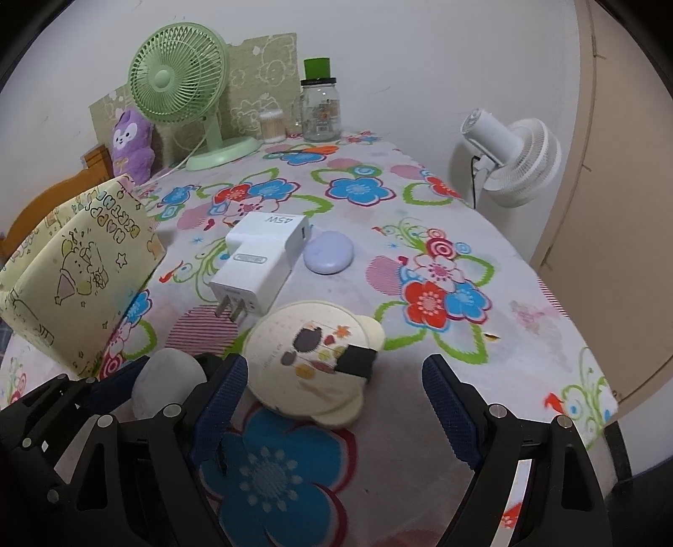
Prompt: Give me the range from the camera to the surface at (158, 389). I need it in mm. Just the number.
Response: 103

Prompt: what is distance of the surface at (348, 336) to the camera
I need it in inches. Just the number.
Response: 5.6

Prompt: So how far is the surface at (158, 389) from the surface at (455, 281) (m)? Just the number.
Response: 0.203

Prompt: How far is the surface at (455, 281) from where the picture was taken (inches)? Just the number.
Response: 7.0

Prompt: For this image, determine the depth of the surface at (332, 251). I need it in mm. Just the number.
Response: 195

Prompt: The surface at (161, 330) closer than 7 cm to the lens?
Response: nope

